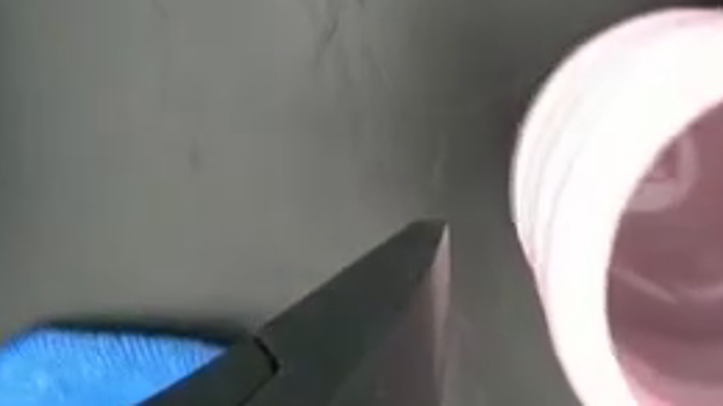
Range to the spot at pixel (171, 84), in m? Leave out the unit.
0.241
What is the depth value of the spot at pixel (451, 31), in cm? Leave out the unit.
23.0
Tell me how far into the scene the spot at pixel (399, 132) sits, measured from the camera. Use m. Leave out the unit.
0.236
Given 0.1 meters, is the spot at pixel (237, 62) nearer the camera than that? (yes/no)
No
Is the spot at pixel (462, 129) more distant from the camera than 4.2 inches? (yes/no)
Yes
